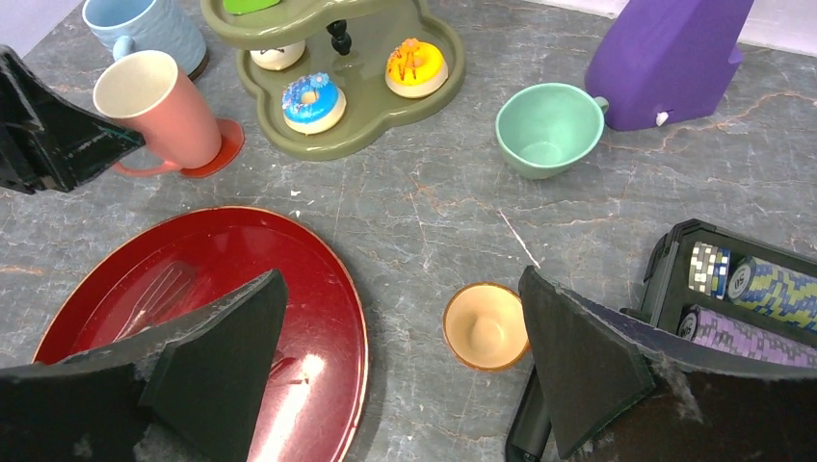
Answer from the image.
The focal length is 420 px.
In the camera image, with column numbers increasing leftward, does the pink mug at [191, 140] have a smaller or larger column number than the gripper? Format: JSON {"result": "larger"}
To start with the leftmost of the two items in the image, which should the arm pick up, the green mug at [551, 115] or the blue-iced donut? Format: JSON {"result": "the blue-iced donut"}
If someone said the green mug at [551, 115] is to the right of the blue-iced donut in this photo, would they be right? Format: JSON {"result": "yes"}
